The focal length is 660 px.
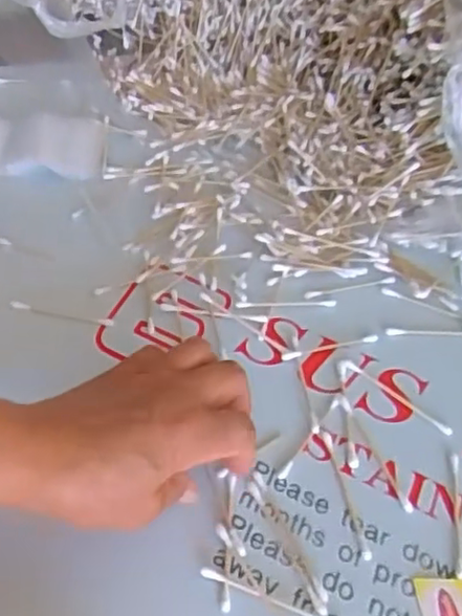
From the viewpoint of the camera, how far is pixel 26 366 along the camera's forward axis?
1.403 feet

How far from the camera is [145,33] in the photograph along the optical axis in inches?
26.38

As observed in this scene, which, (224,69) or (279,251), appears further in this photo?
(224,69)

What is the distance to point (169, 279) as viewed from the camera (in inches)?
18.73

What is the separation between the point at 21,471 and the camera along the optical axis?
0.282m

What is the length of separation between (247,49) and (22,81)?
23.4 centimetres

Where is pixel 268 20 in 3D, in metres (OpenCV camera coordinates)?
(0.035, -0.291, 0.659)

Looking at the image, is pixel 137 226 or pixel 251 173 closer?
pixel 137 226

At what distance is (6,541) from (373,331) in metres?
0.278

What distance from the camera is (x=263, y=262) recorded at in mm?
503

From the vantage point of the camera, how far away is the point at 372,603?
37.0 cm

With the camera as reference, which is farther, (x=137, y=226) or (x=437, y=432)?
(x=137, y=226)

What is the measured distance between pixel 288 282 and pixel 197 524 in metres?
0.197

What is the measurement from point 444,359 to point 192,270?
6.99 inches

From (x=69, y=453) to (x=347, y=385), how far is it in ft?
0.714

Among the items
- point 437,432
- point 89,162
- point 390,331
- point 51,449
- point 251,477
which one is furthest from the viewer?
point 89,162

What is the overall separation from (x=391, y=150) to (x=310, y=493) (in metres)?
0.309

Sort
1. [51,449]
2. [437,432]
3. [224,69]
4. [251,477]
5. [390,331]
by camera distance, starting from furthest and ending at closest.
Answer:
[224,69] > [390,331] > [437,432] > [251,477] > [51,449]

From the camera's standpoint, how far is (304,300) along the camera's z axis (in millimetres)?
491

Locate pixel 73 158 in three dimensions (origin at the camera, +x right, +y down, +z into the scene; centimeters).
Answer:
(-13.4, -12.7, 53.4)

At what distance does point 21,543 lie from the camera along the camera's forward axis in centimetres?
33.7

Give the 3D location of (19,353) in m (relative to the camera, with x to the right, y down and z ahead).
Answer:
(-0.143, 0.030, 0.428)

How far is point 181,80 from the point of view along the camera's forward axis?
2.055 ft
